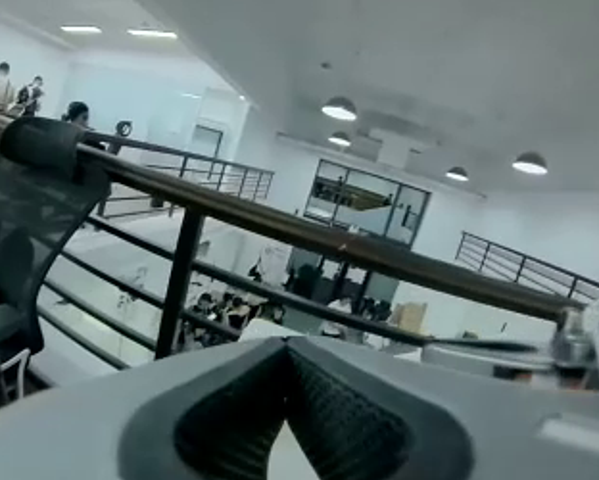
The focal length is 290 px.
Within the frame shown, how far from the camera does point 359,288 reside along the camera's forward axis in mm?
7835

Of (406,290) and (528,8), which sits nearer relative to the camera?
(528,8)

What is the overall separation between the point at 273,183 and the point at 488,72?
551.4cm

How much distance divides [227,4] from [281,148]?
4.972 meters

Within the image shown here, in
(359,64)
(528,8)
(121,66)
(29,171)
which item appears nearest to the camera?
(29,171)

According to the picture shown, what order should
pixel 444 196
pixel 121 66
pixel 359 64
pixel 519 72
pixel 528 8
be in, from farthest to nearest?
1. pixel 444 196
2. pixel 121 66
3. pixel 359 64
4. pixel 519 72
5. pixel 528 8

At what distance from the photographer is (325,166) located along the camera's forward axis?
291.15 inches

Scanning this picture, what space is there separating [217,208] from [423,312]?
26.755ft

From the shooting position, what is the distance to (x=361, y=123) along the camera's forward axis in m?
6.605

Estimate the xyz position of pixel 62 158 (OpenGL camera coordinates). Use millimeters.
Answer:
(-723, 231, -703)

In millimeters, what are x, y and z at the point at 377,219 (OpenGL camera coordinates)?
(2050, 510, -7500)

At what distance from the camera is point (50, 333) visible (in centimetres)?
114.9

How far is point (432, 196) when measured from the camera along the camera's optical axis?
7396 millimetres

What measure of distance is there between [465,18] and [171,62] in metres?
5.219

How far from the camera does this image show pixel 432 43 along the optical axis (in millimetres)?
3084

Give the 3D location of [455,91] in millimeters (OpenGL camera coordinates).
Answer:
(2580, 2354, -4017)

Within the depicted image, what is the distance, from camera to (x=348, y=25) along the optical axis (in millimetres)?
3212

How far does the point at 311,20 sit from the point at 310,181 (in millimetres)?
4451

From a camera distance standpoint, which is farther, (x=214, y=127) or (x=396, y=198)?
(x=396, y=198)

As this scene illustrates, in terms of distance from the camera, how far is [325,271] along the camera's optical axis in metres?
7.874

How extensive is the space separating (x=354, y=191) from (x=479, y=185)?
3.821 meters

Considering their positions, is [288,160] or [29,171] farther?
[288,160]

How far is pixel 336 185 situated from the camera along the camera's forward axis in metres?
7.440
